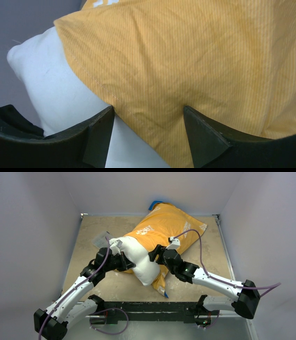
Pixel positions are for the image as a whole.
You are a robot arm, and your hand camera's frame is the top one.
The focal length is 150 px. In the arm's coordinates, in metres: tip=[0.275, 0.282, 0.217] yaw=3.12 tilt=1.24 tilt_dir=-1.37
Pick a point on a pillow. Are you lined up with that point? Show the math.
Pillow: at (52, 84)
Spot straight below the gripper: (148, 113)
Error right in the image ~ -0.094 m
Error up in the image ~ 0.033 m
Image right, in the arm's axes = (cos(yaw), sin(yaw)) = (cos(3.12), sin(3.12)) = (-1.000, 0.022)
Image up, in the arm's axes = (-sin(yaw), cos(yaw)) = (-0.022, -1.000)
Move = error right * image right + error up * image up = -0.094 * (-1.000, 0.022) + 0.033 * (-0.022, -1.000) = (0.093, -0.035) m
Goal = tip + move = (0.275, 0.282) + (0.093, -0.035) = (0.368, 0.247) m
Length of the move = sqrt(0.093**2 + (-0.035)**2) = 0.099 m
Lined up (within 0.02 m)? 0.099 >= 0.02, so no
